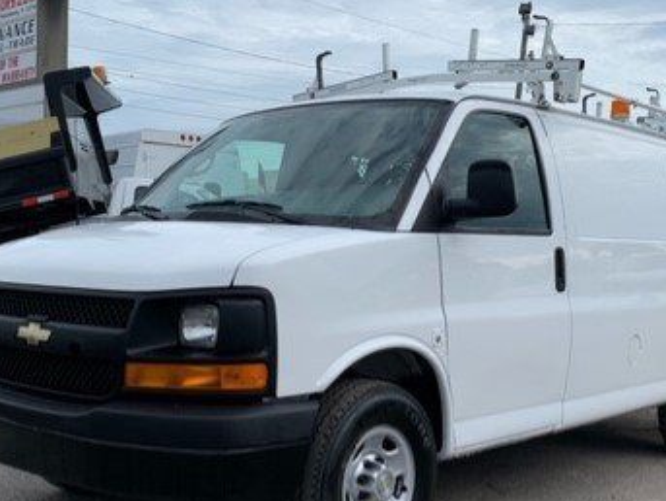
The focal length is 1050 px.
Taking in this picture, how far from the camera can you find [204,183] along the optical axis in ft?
16.1

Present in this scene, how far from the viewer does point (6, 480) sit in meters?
5.46

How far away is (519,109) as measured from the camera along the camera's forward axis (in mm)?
5079

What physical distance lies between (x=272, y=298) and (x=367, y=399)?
59cm

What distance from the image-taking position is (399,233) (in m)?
4.15

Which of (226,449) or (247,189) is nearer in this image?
(226,449)

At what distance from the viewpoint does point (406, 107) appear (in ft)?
15.5

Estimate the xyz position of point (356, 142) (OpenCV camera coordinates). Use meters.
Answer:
(0.10, -0.47, 4.66)

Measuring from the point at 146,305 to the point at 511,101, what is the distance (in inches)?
87.6

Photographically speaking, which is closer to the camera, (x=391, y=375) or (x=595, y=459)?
(x=391, y=375)

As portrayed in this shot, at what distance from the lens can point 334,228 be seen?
162 inches

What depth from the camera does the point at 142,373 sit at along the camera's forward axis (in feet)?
12.0

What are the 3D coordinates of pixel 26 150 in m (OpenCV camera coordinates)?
(-2.85, -0.93, 9.80)

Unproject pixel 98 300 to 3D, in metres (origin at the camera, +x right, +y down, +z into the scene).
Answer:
(-0.86, 0.18, 3.83)

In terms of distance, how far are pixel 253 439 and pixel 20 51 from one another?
15195mm

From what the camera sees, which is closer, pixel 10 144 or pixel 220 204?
pixel 220 204

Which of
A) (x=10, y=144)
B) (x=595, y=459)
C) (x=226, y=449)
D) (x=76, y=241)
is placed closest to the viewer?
(x=226, y=449)

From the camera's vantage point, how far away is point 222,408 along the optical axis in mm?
3585

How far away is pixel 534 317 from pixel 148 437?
2.02m

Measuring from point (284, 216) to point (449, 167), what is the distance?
0.76 m

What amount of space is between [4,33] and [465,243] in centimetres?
1504

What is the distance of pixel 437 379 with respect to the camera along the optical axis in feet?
14.2

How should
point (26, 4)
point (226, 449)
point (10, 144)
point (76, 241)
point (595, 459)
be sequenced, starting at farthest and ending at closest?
point (26, 4) > point (10, 144) > point (595, 459) > point (76, 241) > point (226, 449)
